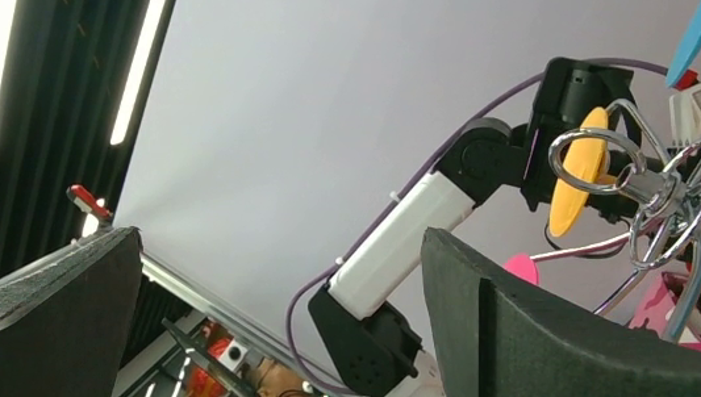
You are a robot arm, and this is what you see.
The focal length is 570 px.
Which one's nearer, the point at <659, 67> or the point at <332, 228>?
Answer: point at <659, 67>
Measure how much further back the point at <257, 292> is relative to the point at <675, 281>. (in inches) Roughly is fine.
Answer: 10
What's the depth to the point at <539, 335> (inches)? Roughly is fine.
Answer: 3
